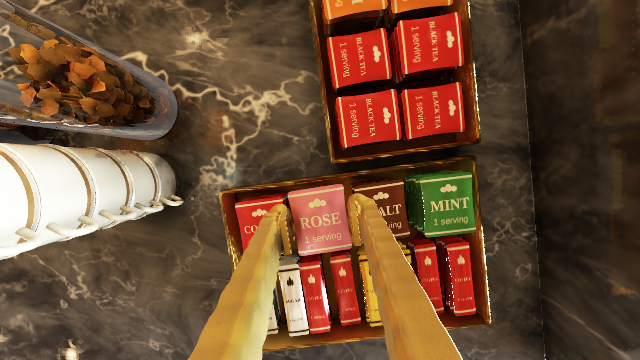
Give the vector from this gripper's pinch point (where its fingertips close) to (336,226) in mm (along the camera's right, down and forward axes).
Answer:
(16, 6, -3)

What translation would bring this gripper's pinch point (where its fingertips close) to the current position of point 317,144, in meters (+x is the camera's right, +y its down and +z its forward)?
(-0.004, -0.096, 0.118)

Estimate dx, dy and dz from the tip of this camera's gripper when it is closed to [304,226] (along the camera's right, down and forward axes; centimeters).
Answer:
(-1.6, 0.6, -0.3)

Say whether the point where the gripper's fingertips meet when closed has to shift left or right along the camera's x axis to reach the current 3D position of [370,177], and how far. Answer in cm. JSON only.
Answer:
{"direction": "right", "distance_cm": 7.7}

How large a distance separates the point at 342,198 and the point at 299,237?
60 millimetres

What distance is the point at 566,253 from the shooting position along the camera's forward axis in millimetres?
312

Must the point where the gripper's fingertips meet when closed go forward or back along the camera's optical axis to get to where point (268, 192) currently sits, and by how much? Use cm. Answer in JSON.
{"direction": "forward", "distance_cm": 11.9}

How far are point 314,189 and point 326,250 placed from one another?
6.6 cm

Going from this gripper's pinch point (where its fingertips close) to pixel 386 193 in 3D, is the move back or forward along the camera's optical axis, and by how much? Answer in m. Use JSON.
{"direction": "forward", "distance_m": 0.063}

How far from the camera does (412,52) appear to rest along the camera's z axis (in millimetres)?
279

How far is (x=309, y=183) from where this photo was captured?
13.65 inches

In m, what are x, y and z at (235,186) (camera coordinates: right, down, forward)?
(-0.134, 0.010, 0.355)

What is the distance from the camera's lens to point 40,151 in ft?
0.634

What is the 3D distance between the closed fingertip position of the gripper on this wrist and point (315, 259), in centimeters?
11.9

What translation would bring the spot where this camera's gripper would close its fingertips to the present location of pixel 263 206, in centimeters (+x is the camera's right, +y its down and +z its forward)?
(-7.5, -0.5, 6.8)

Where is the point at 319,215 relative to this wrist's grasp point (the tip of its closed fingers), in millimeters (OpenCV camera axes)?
(-1, -5, -6)

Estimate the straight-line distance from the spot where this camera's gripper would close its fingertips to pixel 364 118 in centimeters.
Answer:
14.2

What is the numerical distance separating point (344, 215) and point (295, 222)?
50mm

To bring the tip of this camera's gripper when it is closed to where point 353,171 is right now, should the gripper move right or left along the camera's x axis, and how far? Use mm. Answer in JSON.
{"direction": "right", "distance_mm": 45}

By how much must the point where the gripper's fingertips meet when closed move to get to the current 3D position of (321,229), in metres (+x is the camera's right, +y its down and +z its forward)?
(0.001, 0.009, -0.003)
